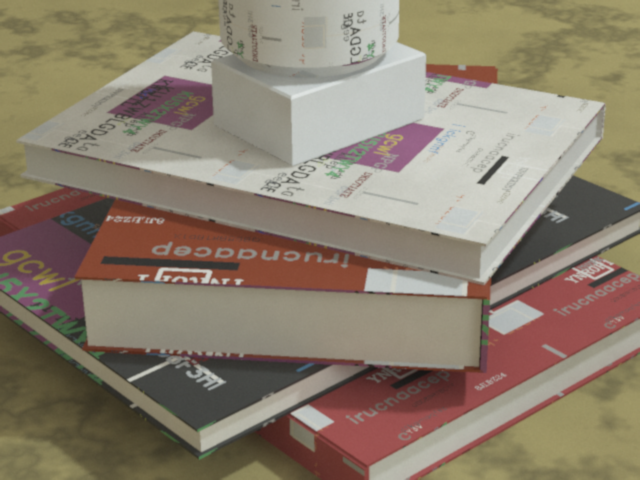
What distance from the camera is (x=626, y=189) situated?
0.631 meters

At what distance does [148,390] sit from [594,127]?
19.7cm

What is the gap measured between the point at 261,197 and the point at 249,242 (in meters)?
0.015

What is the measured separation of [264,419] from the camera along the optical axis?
1.495ft

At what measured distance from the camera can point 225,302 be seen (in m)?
0.460

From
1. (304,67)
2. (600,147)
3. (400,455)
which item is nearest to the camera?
(400,455)

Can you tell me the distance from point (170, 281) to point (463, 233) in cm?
9.1

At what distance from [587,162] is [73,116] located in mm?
241

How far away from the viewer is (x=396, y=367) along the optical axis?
0.462 meters

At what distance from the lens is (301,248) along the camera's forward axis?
0.474 meters

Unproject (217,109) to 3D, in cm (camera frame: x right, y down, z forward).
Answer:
(-3.6, -4.6, 51.9)

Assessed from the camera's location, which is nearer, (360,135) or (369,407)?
(369,407)

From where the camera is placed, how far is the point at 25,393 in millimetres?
501

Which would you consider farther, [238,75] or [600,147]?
[600,147]

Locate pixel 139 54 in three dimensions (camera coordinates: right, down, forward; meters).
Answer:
(-0.095, -0.098, 0.778)

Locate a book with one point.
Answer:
(344, 198)

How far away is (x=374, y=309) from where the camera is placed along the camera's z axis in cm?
45.5

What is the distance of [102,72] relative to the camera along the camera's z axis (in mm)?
756
